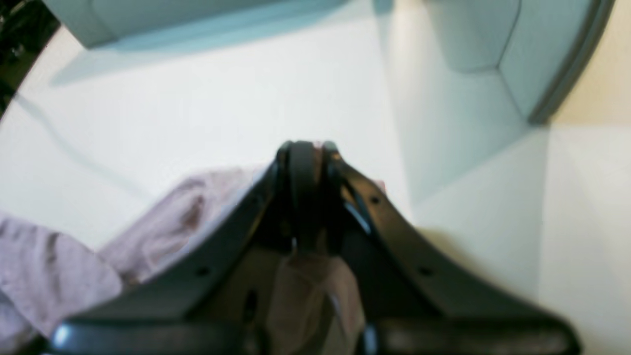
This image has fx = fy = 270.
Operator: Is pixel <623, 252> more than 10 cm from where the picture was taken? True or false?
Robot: True.
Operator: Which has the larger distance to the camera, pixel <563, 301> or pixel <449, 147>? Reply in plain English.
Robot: The more distant is pixel <449, 147>.
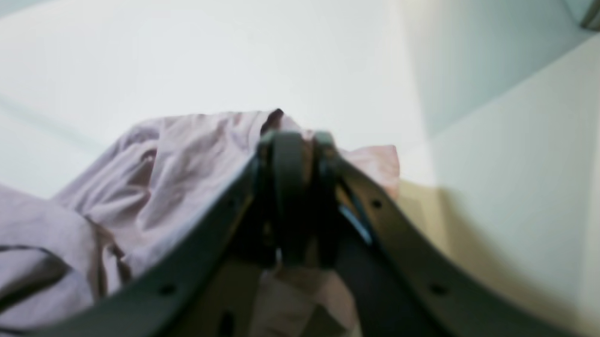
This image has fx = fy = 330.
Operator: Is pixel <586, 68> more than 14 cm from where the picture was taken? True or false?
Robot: True.
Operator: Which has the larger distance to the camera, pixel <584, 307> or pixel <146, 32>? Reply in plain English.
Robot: The more distant is pixel <146, 32>.
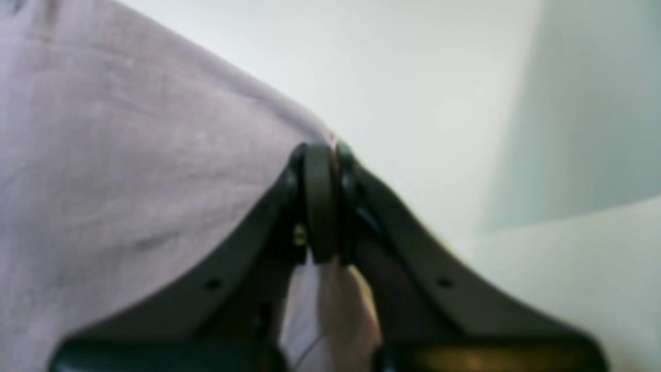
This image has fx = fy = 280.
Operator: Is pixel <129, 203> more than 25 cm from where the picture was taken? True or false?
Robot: False.
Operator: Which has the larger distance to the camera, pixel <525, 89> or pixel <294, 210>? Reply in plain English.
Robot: The more distant is pixel <525, 89>.
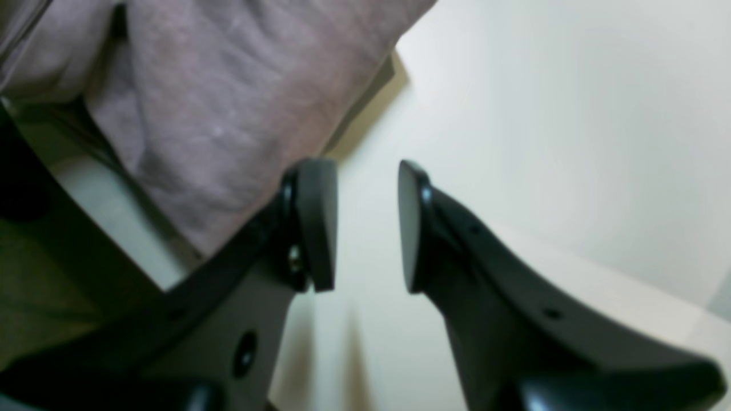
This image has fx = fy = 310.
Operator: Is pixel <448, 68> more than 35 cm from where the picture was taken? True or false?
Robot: False.
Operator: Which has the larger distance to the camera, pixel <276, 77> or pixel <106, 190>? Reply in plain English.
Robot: The more distant is pixel <106, 190>.
